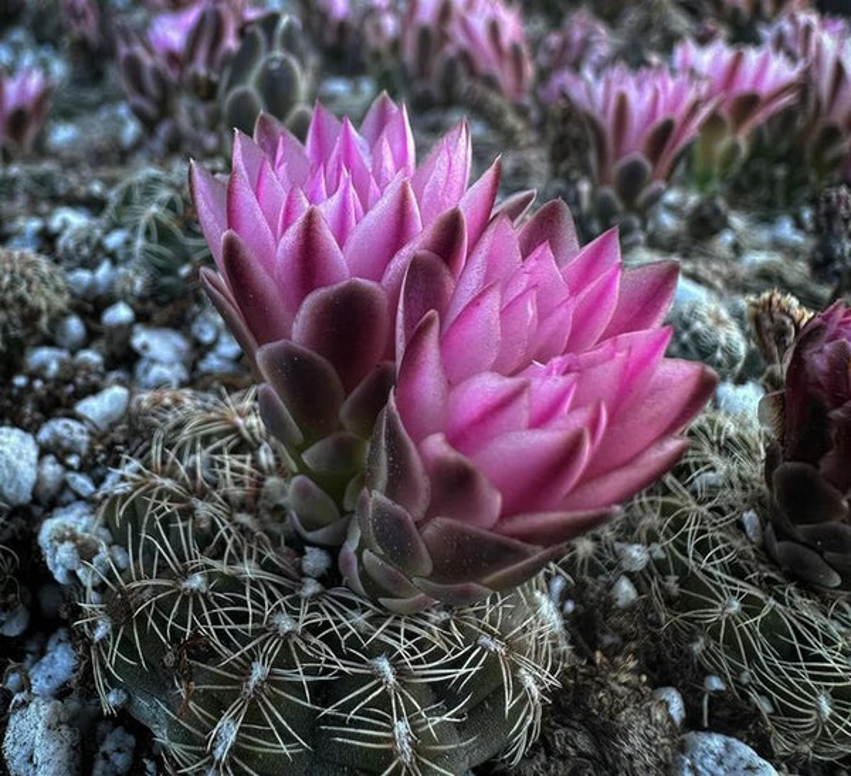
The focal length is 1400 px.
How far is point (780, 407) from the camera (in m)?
0.148
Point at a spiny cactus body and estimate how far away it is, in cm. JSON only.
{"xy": [708, 336], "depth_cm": 19.0}
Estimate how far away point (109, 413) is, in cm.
17.9
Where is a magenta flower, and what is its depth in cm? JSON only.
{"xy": [328, 275], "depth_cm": 12.6}
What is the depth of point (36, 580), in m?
0.161
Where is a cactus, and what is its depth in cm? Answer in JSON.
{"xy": [155, 234], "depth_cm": 20.3}
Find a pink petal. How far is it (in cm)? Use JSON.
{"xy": [654, 412], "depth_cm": 11.8}
